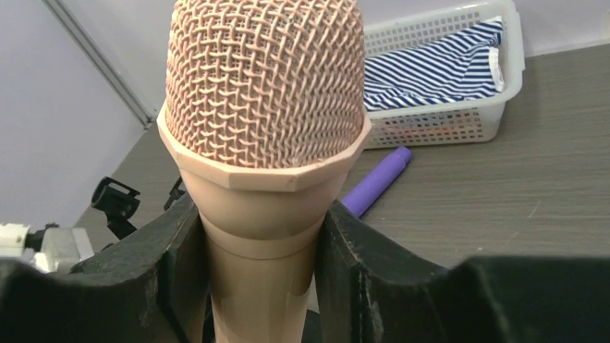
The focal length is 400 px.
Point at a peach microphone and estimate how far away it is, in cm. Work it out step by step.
Pixel: (265, 124)
Opposite edges: (178, 166), (350, 166)
Apparent span = 350 − 178 = 172 px
Actual span ≈ 3.8 cm
Depth = focal length × actual span / apparent span = 400 × 3.8 / 172 = 8.8 cm
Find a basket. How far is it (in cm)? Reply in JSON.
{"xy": [456, 123], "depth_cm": 54.0}
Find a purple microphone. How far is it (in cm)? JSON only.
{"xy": [366, 192], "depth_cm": 55.8}
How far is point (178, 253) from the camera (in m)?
0.10
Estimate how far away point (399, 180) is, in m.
0.58
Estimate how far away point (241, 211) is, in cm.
8.9
